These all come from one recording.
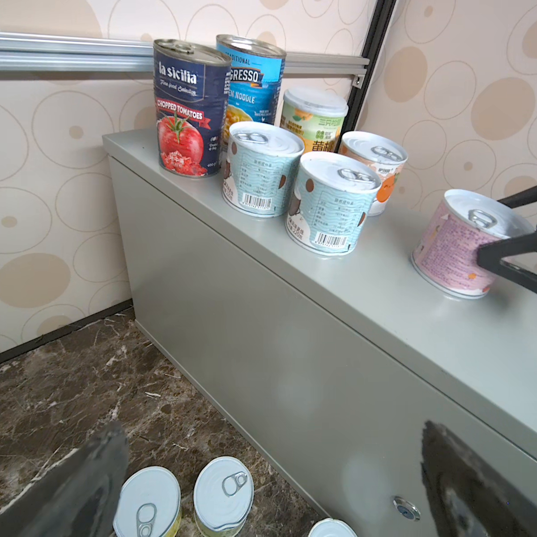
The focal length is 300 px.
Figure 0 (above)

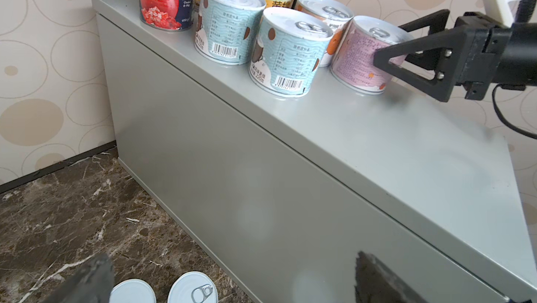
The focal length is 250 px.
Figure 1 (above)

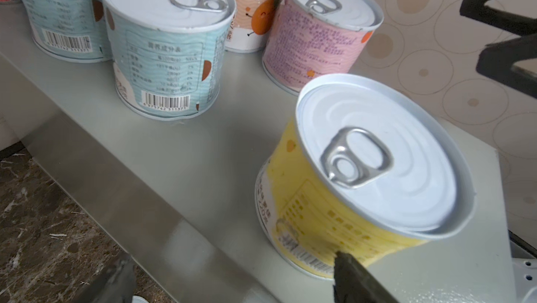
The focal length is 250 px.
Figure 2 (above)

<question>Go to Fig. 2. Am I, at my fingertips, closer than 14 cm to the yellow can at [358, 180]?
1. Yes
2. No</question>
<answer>1.</answer>
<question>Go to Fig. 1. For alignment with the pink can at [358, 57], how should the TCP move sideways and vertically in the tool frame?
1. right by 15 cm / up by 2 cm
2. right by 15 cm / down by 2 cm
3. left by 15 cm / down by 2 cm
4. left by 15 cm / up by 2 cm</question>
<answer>1.</answer>
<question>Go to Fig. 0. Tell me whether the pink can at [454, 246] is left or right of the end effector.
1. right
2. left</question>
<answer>1.</answer>
